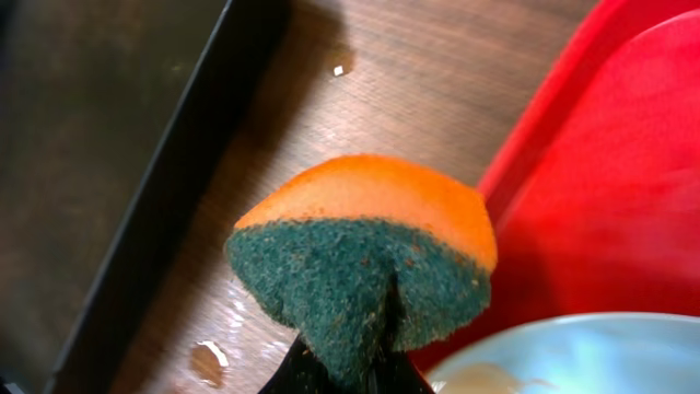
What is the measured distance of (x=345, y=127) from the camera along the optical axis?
147 millimetres

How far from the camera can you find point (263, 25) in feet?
0.468

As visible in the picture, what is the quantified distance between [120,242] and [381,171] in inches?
4.40

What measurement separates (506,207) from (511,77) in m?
0.048

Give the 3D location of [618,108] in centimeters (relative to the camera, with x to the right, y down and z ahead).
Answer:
(8.9, -3.0, 11.7)

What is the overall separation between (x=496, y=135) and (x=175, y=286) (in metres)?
0.158

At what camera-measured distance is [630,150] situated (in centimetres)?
11.6

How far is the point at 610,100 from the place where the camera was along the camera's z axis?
0.118 meters

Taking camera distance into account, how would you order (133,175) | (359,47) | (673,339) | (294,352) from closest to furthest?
(294,352), (673,339), (359,47), (133,175)

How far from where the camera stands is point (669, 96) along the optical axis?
0.370ft

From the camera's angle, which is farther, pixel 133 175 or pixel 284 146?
pixel 133 175

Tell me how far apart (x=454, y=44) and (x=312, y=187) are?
0.314 ft

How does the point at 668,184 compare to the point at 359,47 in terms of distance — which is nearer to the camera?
the point at 668,184

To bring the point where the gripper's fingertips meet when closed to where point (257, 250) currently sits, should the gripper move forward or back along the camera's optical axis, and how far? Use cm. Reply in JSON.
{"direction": "back", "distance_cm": 2.1}

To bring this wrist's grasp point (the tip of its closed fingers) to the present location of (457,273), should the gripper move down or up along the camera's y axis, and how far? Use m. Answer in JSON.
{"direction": "up", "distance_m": 0.019}

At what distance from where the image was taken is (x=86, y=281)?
0.183m

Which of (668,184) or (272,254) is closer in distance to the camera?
(272,254)

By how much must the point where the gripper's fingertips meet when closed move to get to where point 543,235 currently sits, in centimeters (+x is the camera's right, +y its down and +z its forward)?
(6.8, -2.1, 2.8)

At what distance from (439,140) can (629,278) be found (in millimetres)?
78

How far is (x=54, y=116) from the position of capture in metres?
0.192

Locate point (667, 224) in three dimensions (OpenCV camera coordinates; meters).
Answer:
(0.102, 0.009, 0.113)

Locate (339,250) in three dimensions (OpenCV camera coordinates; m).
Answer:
(-0.002, 0.010, 0.067)

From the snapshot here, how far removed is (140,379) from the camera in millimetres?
175

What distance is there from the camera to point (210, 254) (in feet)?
0.540

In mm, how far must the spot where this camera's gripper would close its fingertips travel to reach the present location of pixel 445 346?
56

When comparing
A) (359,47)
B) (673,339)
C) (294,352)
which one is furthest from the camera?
(359,47)

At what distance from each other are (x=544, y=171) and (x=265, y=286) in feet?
0.337
